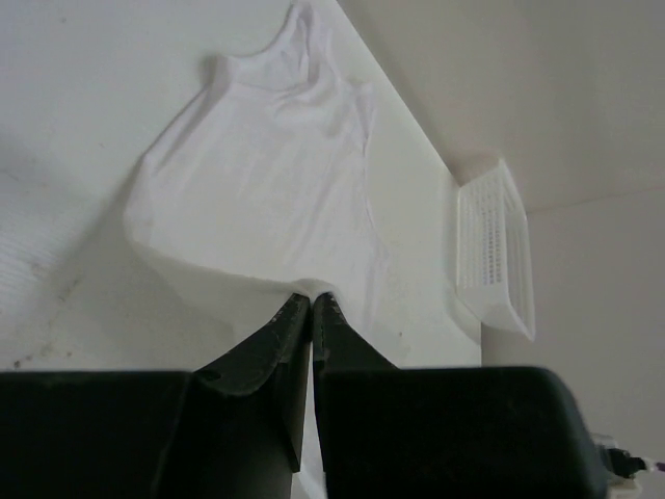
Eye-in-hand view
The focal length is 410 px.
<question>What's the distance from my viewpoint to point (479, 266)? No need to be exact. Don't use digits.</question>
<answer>Seventy-nine centimetres.</answer>
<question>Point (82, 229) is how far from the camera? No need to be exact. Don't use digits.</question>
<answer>Twenty-seven centimetres.</answer>
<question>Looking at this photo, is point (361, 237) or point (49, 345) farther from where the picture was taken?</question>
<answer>Point (361, 237).</answer>
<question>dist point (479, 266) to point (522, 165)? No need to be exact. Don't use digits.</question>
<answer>Twenty-seven centimetres.</answer>
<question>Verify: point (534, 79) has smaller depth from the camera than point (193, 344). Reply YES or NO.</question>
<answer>NO.</answer>
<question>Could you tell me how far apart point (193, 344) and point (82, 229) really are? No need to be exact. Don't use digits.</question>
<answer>Twelve centimetres.</answer>
